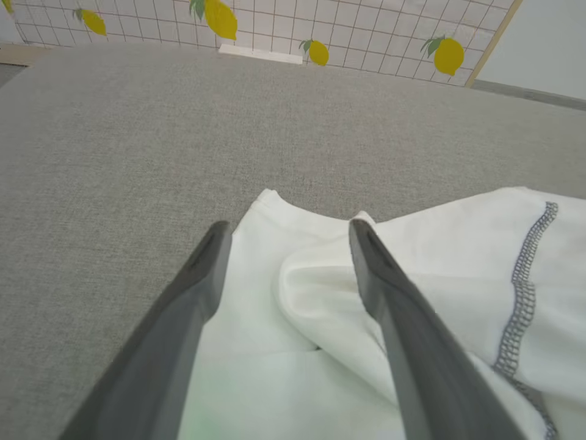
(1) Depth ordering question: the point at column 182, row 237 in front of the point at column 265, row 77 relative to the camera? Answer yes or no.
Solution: yes
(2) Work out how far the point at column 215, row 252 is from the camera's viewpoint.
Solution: 3.6 in
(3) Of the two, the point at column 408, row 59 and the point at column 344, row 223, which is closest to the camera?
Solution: the point at column 344, row 223
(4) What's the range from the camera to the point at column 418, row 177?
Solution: 8.5 in
